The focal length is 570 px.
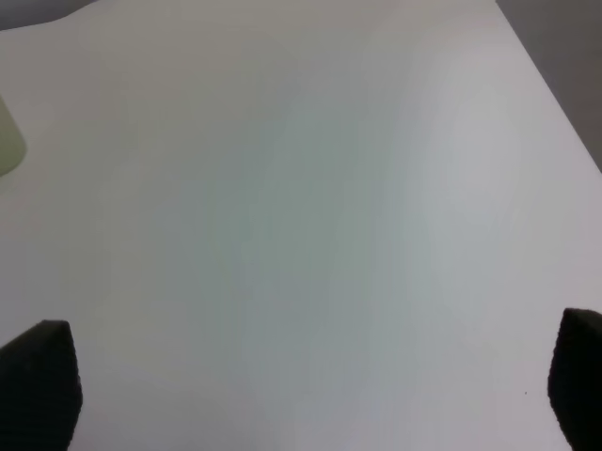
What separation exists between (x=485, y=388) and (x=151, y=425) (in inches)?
8.35

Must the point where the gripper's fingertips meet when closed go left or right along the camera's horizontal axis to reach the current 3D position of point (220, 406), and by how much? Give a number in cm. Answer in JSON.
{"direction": "left", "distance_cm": 5.4}

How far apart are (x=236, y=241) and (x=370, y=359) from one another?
13.5 cm

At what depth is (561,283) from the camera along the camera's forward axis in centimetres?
42.6

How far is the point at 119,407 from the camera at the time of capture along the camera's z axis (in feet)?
1.177

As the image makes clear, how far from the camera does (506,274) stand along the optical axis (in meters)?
0.429

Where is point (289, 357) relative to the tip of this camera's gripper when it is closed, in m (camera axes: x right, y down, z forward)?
(-0.012, 0.058, 0.262)

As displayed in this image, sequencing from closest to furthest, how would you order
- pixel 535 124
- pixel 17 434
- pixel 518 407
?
pixel 17 434 < pixel 518 407 < pixel 535 124

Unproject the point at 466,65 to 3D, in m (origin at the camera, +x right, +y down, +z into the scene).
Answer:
(0.165, -0.163, 0.584)

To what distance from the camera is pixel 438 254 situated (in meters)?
0.439

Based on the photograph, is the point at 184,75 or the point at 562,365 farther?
the point at 184,75

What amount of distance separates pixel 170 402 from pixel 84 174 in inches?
8.55

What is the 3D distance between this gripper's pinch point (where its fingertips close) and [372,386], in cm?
26.6

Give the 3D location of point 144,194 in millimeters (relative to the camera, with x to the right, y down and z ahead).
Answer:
(-129, -26, 466)

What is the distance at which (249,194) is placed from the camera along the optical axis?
1.537 feet

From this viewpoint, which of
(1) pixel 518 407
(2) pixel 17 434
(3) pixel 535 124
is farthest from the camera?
(3) pixel 535 124

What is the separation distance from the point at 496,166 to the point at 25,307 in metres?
0.387

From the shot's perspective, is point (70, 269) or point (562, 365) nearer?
point (562, 365)

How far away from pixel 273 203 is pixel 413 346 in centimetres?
15.8

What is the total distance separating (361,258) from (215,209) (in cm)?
12.2

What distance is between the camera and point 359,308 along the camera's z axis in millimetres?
406

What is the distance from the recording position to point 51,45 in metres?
0.594

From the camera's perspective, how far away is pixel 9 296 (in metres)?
0.405

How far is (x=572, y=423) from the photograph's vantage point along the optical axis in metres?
0.116

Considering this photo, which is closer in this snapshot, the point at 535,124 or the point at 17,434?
the point at 17,434

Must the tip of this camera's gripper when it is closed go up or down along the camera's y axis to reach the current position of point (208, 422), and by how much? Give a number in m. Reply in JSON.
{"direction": "down", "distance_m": 0.091}

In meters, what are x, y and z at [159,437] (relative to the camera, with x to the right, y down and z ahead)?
(-0.086, 0.127, 0.348)
